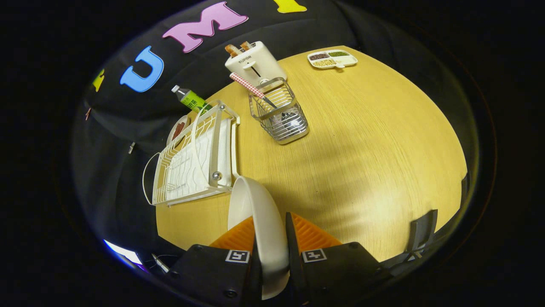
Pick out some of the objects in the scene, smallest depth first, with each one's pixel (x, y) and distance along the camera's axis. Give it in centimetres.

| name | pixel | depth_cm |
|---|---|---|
| metal wire basket | [287, 123] | 22.2 |
| white toaster | [256, 65] | 27.2 |
| white dish rack | [225, 165] | 30.5 |
| green label bottle | [188, 97] | 38.1 |

